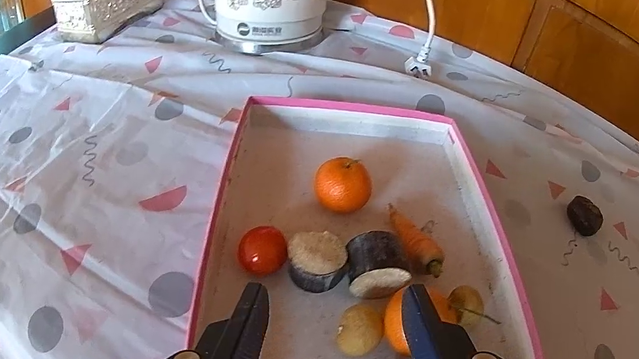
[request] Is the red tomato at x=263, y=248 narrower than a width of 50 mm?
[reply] yes
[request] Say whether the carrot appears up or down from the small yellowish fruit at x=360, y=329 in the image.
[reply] up
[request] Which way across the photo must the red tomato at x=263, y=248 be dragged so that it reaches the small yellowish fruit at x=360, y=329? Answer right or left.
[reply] right
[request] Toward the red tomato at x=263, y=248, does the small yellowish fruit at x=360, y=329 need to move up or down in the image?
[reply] up
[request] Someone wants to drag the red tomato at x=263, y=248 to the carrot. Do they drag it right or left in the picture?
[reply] right
